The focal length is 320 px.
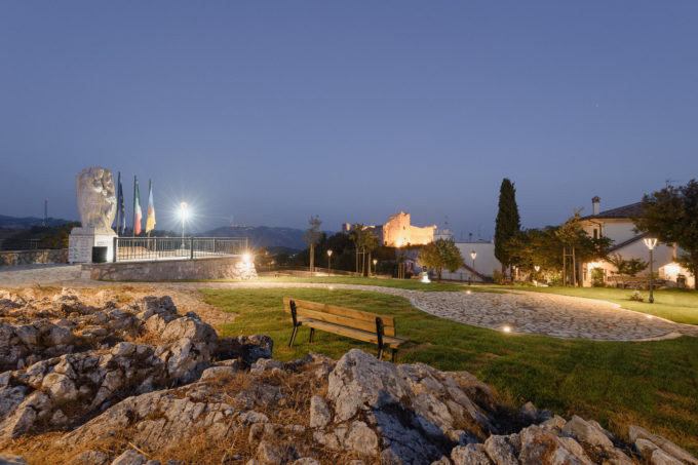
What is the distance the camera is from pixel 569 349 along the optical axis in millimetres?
5867

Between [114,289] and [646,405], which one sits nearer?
[646,405]

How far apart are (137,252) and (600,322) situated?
21.9m

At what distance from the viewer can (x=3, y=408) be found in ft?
9.70

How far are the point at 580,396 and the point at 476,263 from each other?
4883 centimetres

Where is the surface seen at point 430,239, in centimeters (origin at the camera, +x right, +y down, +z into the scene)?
(1886, 166, 7369)

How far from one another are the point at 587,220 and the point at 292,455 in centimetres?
3514

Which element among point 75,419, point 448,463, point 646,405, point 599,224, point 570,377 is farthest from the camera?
point 599,224

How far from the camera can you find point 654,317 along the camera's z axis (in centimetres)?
917

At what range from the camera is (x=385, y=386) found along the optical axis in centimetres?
296

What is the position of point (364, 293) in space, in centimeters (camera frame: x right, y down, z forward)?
(64, 245, 1291)

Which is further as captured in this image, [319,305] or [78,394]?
[319,305]

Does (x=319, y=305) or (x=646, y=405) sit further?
(x=319, y=305)

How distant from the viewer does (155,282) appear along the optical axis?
1309 centimetres

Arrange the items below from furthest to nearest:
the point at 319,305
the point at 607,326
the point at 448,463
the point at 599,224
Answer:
the point at 599,224 > the point at 607,326 > the point at 319,305 > the point at 448,463

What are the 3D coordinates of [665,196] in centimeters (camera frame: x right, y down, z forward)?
(1738, -197, 1750)

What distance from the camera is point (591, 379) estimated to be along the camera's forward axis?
14.8 feet

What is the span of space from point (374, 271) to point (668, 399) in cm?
4816

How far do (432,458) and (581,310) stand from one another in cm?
1023

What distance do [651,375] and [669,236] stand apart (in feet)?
60.5

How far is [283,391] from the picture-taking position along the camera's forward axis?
322 centimetres

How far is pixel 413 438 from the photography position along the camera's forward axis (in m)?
2.57

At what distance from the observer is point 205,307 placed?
8867 millimetres
